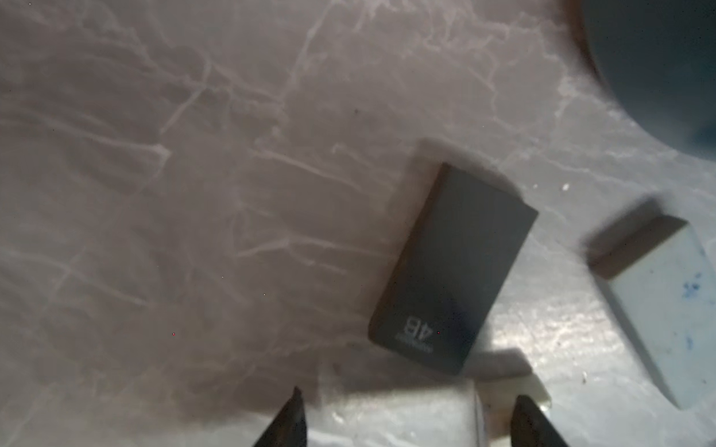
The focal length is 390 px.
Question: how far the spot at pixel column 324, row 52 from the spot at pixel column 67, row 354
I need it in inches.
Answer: 3.8 in

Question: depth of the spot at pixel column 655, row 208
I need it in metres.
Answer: 0.093 m

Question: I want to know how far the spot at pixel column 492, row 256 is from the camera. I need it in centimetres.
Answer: 8.9 cm

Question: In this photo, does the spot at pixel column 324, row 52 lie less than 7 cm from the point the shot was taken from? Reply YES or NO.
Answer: NO

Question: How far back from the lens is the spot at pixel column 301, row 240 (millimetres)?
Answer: 101 mm

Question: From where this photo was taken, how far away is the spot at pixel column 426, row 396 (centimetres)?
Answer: 10.9 cm

